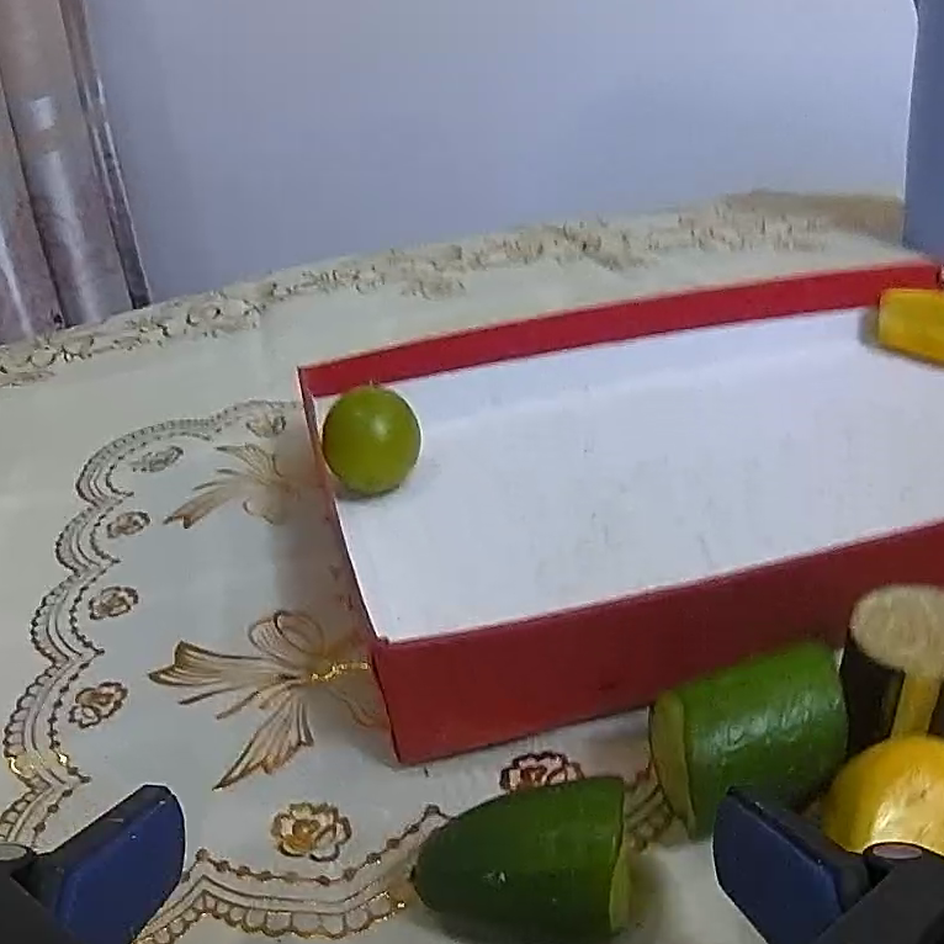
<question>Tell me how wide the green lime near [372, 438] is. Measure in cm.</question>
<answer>3.3</answer>
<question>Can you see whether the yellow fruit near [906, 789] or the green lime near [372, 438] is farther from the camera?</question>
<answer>green lime</answer>
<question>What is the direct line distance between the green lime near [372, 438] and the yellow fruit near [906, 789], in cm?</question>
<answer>20.2</answer>
